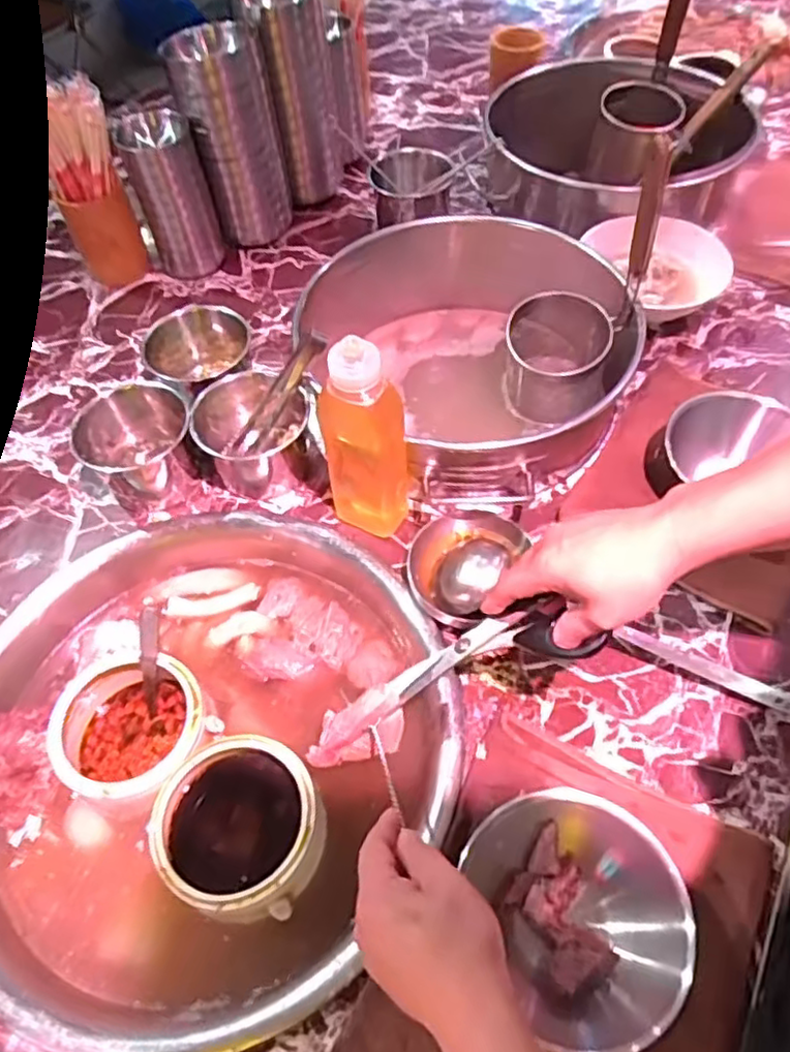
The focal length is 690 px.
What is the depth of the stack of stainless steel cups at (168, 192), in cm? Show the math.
Endpoints: (141, 107), (205, 277)
Actual span ~ 23.1 cm
Span in the image = sqrt((205 - 141)**2 + (277 - 107)**2) = 182 px
Distance from the camera = focal length * actual span / span in the image = 690 * 23.1 / 182 = 87.6 cm
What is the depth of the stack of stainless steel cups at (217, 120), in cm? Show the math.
Endpoints: (201, 24), (268, 244)
Actual span ~ 30.0 cm
Span in the image = sqrt((268 - 201)**2 + (244 - 24)**2) = 230 px
Distance from the camera = focal length * actual span / span in the image = 690 * 30.0 / 230 = 90.0 cm
